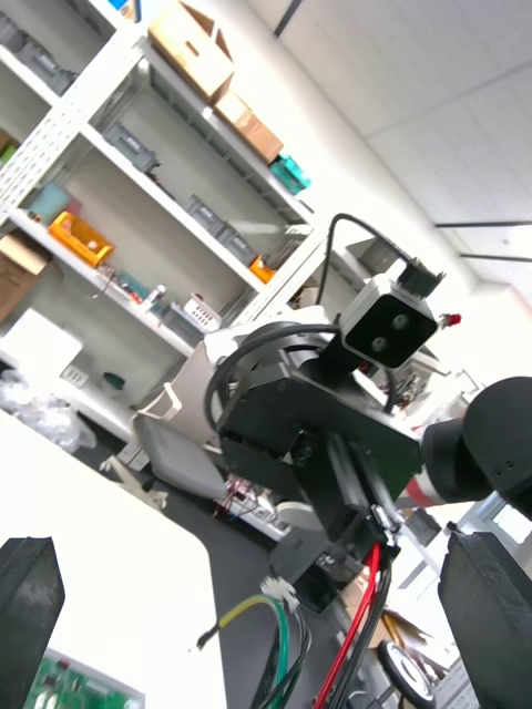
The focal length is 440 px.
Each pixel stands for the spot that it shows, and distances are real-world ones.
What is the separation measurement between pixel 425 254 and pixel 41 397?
2.941 metres

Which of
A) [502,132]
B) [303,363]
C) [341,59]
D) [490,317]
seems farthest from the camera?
[490,317]

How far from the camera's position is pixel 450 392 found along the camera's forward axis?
3.493 meters

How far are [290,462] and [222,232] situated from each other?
2.543 m

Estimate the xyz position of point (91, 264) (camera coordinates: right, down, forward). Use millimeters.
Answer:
(-945, -491, 2400)

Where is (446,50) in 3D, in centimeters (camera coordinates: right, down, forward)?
(95.9, -158.0, 224.1)

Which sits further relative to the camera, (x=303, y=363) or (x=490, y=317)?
(x=490, y=317)

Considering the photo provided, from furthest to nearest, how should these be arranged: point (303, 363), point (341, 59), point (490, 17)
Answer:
point (341, 59)
point (490, 17)
point (303, 363)

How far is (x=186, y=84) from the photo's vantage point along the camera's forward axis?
2.340 m

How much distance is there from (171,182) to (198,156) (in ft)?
0.816

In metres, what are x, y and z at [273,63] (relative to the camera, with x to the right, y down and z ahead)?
(0.075, -1.972, 2.932)

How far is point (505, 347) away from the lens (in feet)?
11.459

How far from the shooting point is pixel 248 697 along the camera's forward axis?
1756 mm

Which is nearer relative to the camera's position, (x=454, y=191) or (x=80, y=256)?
(x=80, y=256)

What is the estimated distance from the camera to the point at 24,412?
6.991 ft

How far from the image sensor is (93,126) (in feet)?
7.847

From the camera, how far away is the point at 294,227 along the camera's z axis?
305.0cm

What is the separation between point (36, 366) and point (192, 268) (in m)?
1.174

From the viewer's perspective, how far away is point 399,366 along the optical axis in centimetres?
26.6

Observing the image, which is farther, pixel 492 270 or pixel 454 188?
pixel 492 270

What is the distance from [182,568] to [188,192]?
8.260 feet

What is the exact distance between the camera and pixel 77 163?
8.637 feet

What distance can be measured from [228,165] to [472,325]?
2.308 m
